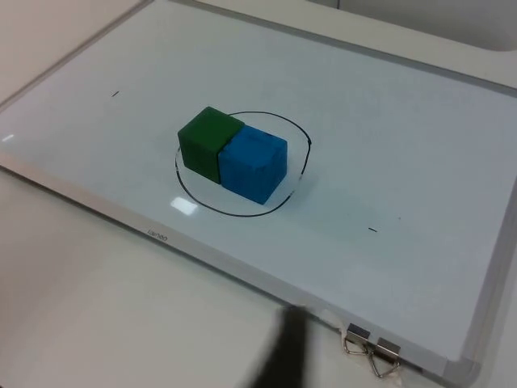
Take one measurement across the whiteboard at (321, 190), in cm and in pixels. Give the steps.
Actual span ≈ 55.7 cm
Edges: (16, 101), (495, 241)
Span in pixels = √((495 − 16)² + (241 − 101)²) = 499 px
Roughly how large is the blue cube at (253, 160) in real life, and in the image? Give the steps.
Actual span ≈ 6.6 cm
Edges: (238, 194), (266, 133)
Span in pixels = √((266 − 238)² + (194 − 133)²) = 67 px
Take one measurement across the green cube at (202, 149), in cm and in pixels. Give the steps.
Actual span ≈ 6.4 cm
Edges: (193, 169), (220, 113)
Span in pixels = √((220 − 193)² + (169 − 113)²) = 62 px
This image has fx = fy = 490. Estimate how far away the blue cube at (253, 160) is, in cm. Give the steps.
Depth = focal length × actual span ÷ span in pixels = 490 × 6.6 ÷ 67 = 48.3 cm
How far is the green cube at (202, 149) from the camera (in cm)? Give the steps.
Depth = focal length × actual span ÷ span in pixels = 490 × 6.4 ÷ 62 = 50.6 cm
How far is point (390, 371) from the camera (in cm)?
38.5
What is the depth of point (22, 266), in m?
0.45
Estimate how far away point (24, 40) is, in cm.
69.7
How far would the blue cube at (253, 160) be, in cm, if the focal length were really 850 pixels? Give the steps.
Depth = focal length × actual span ÷ span in pixels = 850 × 6.6 ÷ 67 = 83.7 cm
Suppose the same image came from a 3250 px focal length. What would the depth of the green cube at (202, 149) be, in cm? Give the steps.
Depth = focal length × actual span ÷ span in pixels = 3250 × 6.4 ÷ 62 = 335.5 cm
